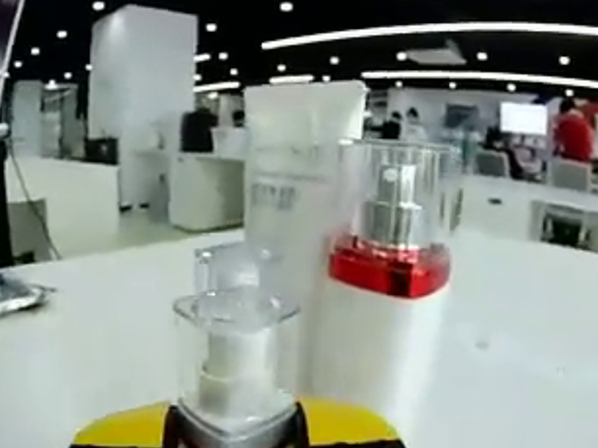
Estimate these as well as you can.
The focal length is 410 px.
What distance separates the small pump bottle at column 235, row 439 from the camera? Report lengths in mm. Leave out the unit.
88

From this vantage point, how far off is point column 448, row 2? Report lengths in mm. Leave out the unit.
4011

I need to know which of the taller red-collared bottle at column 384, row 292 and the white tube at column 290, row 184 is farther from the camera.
white tube

